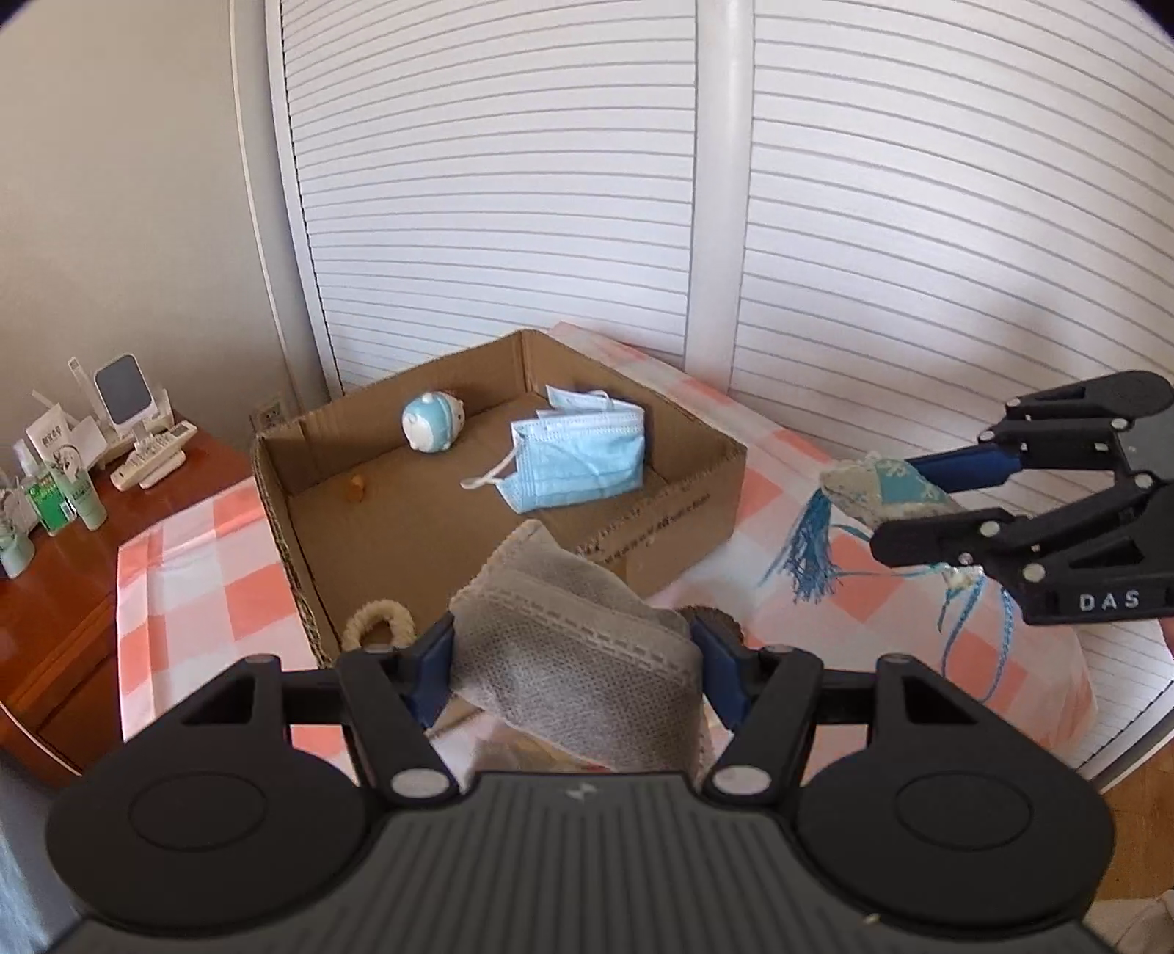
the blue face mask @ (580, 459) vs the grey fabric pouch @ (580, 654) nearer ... grey fabric pouch
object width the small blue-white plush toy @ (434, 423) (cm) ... 4.9
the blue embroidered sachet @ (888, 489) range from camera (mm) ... 181
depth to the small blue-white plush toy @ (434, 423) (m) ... 0.402
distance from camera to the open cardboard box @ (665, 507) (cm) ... 27.8
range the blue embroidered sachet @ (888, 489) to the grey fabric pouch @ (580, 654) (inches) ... 5.2
